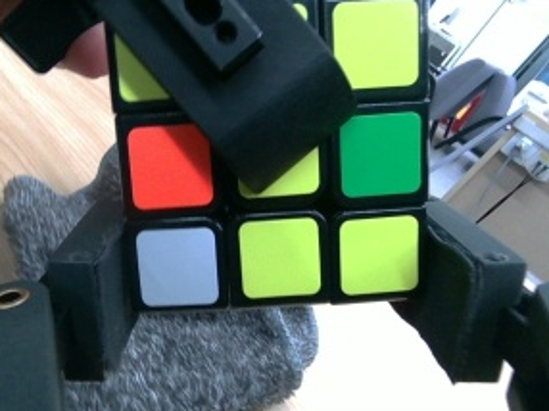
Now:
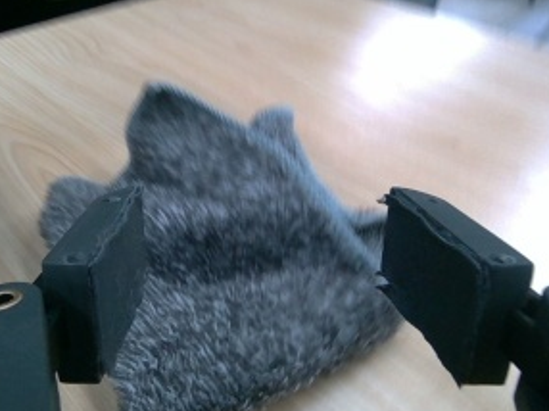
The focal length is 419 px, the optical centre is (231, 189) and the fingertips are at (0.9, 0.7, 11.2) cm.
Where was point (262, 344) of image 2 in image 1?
[189, 382]
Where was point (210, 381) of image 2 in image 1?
[141, 405]
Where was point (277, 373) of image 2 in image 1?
out of view
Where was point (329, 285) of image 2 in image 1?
[249, 344]
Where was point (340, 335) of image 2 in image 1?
[252, 388]
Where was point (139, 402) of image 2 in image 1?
out of view
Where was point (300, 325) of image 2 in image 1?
[223, 372]
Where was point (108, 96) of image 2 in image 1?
[77, 111]
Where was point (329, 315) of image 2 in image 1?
[246, 370]
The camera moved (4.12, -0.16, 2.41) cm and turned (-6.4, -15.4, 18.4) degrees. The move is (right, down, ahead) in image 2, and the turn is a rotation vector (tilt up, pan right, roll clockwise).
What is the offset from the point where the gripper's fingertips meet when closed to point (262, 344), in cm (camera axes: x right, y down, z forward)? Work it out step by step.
Match in image 1: (189, 382)
Lens distortion: small
Without the rotation = (189, 382) rotated by (6.4, 15.4, -18.4) degrees = (355, 318)
Parallax in x = 355 - 262 = 93 px
Pixels from centre = 355 - 231 = 124 px
Depth = (focal length * move right - pixels from centre * move ahead) / parallax = (419 * 4.12 - 124 * 2.41) / 93 = (1726.28 - 298.84) / 93 = 1427.44 / 93 = 15.3 cm
Right of the camera = (x - centre x) * depth / focal length = (262 - 231) * 15.3 / 419 = 1.1 cm
Down from the camera = (y - centre y) * depth / focal length = (344 - 189) * 15.3 / 419 = 5.7 cm
Offset = (right, down, depth) - fingertips = (1.1, 5.7, 15.3) - (0.9, 0.7, 11.2) = (0.2, 5.0, 4.1) cm
Between the fingers? no
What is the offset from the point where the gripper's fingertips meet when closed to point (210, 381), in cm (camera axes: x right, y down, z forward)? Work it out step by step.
Match in image 1: (141, 405)
Lens distortion: small
Without the rotation = (141, 405) rotated by (6.4, 15.4, -18.4) degrees = (316, 348)
Parallax in x = 316 - 210 = 106 px
Pixels from centre = 316 - 231 = 85 px
Depth = (focal length * move right - pixels from centre * move ahead) / parallax = (419 * 4.12 - 85 * 2.41) / 106 = (1726.28 - 204.85) / 106 = 1521.43 / 106 = 14.4 cm
Right of the camera = (x - centre x) * depth / focal length = (210 - 231) * 14.4 / 419 = -0.7 cm
Down from the camera = (y - centre y) * depth / focal length = (381 - 189) * 14.4 / 419 = 6.6 cm
Offset = (right, down, depth) - fingertips = (-0.7, 6.6, 14.4) - (0.9, 0.7, 11.2) = (-1.6, 5.9, 3.2) cm
Between the fingers? no
